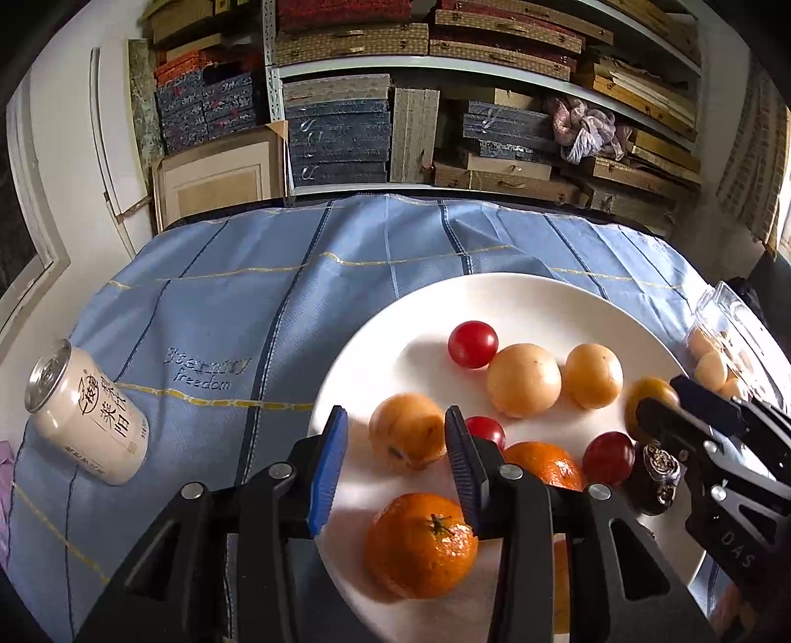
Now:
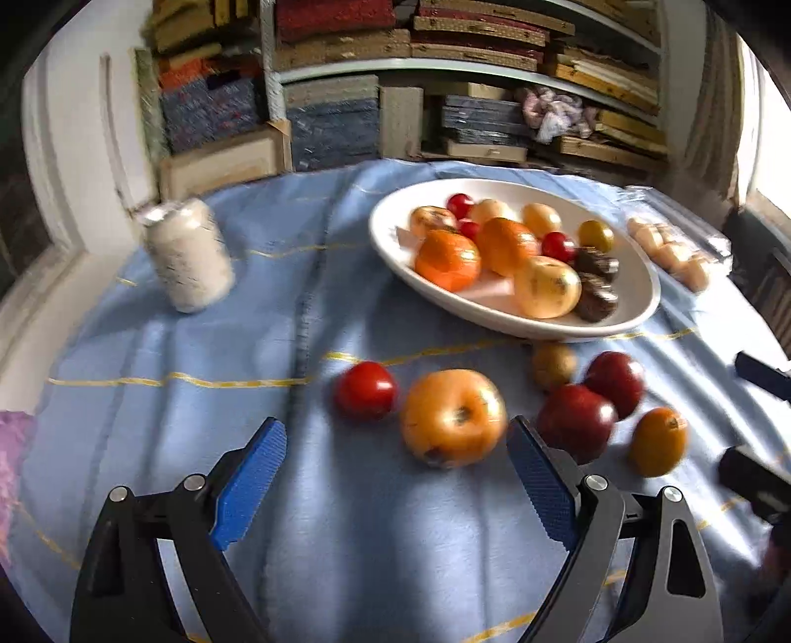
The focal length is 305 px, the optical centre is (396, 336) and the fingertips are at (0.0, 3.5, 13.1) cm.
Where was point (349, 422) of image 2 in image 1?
out of view
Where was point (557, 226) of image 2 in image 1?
[617, 388]
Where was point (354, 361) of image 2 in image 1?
out of view
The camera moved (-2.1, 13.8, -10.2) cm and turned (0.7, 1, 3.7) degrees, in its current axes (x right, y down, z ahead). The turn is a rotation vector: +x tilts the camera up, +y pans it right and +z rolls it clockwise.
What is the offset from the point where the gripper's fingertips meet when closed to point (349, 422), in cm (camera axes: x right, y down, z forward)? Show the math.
Same point in image 1: out of view, so can't triangulate
Depth by eye ~ 15.2 cm
Right of the camera ~ -2.5 cm
Down from the camera ~ 4.4 cm
From the fingertips = (right, down, depth) - fingertips = (-2.5, 4.4, 15.2) - (0.0, 3.5, 13.1) = (-2.5, 0.9, 2.1) cm
Would the fingertips close on that exact spot? no
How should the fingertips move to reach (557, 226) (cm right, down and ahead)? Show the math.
Same point in image 1: (617, 388)
Lens distortion: too large to triangulate
Depth by eye ~ 26.3 cm
Right of the camera ~ 16.3 cm
Down from the camera ~ -11.1 cm
From the fingertips = (right, down, depth) - fingertips = (16.3, -11.1, 26.3) - (0.0, 3.5, 13.1) = (16.3, -14.6, 13.2) cm
Would the fingertips close on that exact spot? no
